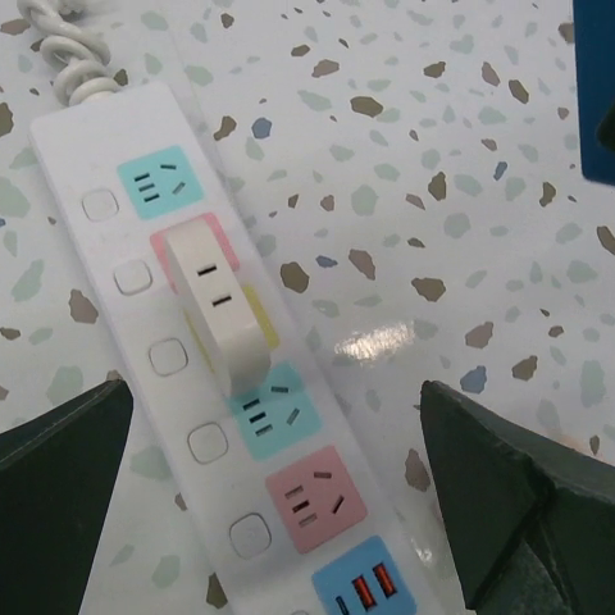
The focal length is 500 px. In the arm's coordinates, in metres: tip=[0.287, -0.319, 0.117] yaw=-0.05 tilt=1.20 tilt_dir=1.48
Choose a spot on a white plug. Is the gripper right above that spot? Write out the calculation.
White plug: pixel (229, 332)
Where the gripper would land: (261, 427)
Gap right in the picture ~ -0.014 m
Gap up in the picture ~ 0.023 m
Picture right, in the arm's axes = (cos(yaw), sin(yaw)) = (cos(-0.05), sin(-0.05)) = (0.999, -0.050)
Picture up, in the arm's axes = (-sin(yaw), cos(yaw)) = (0.050, 0.999)
Move = gap right * picture right + gap up * picture up = -0.014 * (0.999, -0.050) + 0.023 * (0.050, 0.999) = (-0.013, 0.024) m
Goal = tip + move = (0.287, -0.319) + (-0.013, 0.024) = (0.274, -0.295) m
Length of the move = sqrt((-0.013)**2 + 0.024**2) = 0.027 m
Lined up (within 0.02 m)? 0.027 >= 0.02, so no
